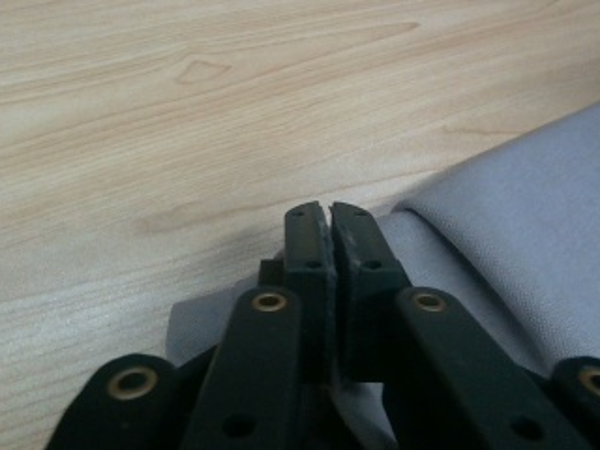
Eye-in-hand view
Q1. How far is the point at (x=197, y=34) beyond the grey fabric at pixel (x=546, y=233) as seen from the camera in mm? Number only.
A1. 29

